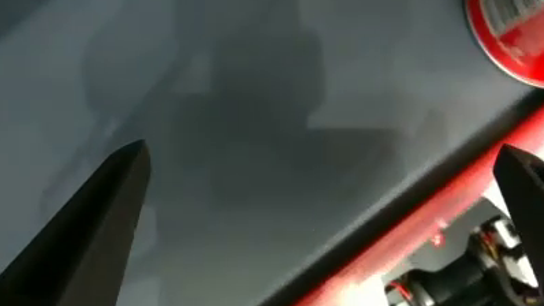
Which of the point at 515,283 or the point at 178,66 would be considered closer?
the point at 178,66

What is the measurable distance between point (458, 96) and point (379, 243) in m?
0.06

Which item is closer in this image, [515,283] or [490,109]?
[490,109]

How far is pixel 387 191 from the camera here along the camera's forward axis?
17.0 centimetres

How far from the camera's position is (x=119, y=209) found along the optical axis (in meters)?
0.11

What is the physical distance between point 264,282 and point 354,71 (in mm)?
88

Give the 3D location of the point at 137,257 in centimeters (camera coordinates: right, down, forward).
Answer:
(-5.2, 4.1, 17.5)

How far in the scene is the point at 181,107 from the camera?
17.6 centimetres

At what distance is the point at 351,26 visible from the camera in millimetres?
174

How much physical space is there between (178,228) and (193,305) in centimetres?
3.0

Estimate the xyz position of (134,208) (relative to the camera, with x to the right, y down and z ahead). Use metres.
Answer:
(-0.036, 0.015, 0.120)

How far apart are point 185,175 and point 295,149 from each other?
0.04 m

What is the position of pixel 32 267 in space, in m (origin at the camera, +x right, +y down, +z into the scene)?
(-0.046, 0.022, 0.087)

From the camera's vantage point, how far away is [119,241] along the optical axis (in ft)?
0.36

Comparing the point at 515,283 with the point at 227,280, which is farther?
the point at 515,283

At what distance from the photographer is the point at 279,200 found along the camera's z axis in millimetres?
172

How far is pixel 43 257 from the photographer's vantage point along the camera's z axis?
9.0 cm

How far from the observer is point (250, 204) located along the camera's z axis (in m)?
0.17

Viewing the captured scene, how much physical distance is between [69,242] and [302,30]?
116 mm

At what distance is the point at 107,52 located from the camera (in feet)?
0.59
